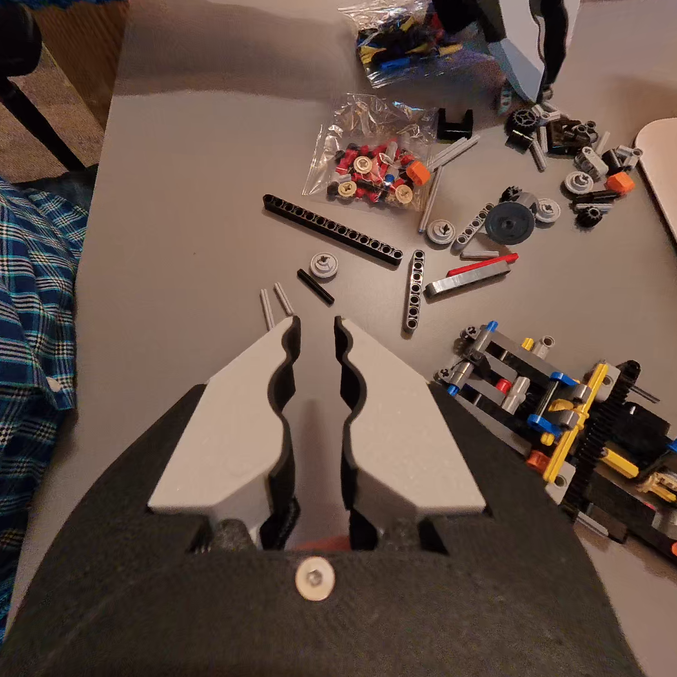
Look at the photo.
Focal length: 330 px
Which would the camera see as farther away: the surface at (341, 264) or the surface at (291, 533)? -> surface at (341, 264)
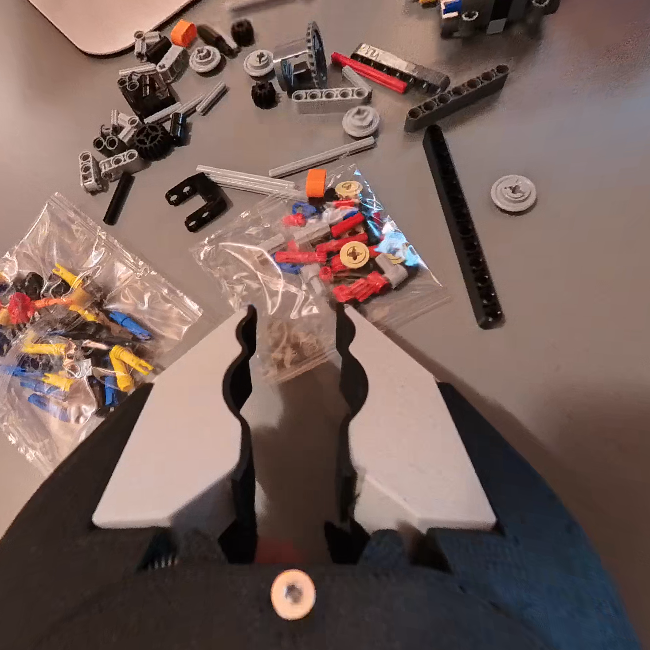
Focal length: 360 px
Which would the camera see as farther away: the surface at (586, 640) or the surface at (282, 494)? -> surface at (282, 494)
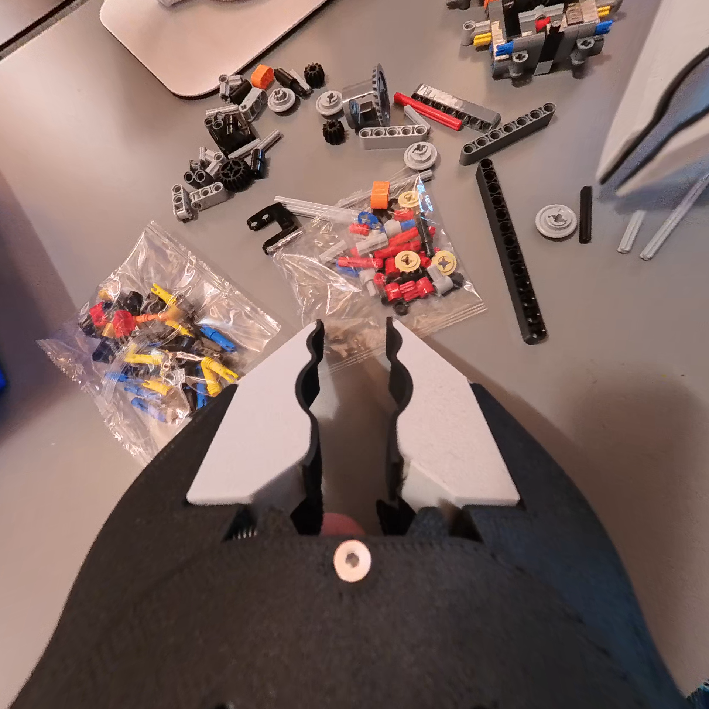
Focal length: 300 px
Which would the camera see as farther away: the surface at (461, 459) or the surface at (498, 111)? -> surface at (498, 111)
